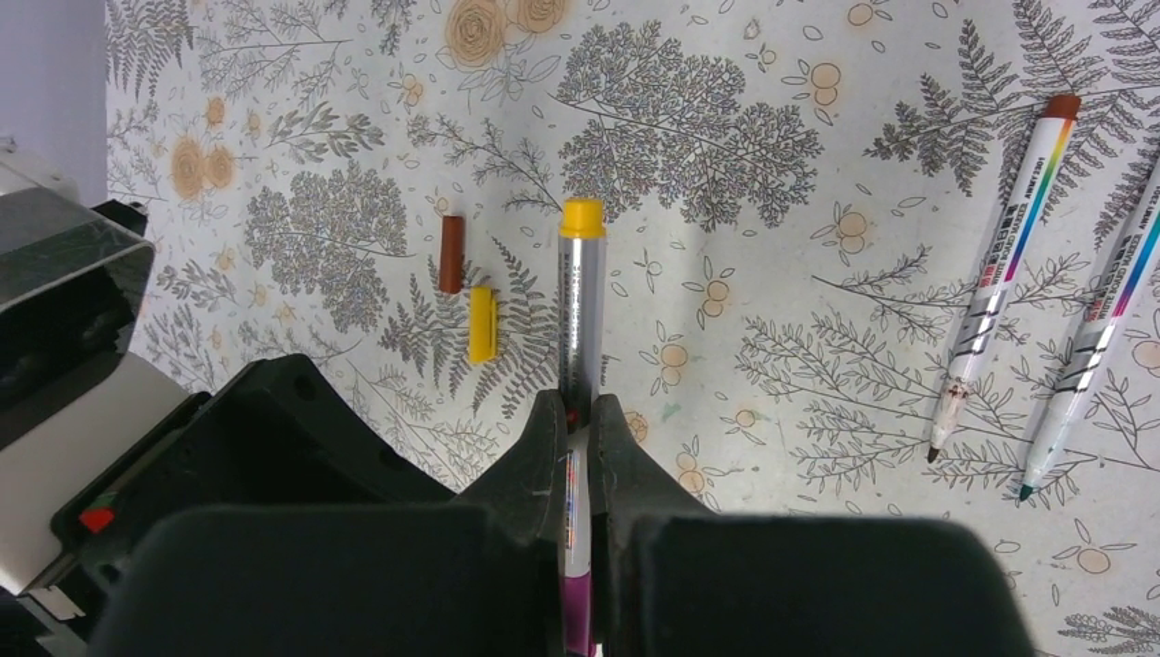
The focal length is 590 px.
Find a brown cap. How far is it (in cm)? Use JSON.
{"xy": [453, 222], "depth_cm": 31.9}
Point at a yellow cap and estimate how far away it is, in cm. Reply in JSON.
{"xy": [582, 226], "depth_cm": 11.9}
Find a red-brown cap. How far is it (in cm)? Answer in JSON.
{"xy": [1064, 103], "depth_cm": 19.4}
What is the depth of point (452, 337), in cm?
33.9
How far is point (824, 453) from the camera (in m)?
0.251
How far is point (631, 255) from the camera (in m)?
0.281
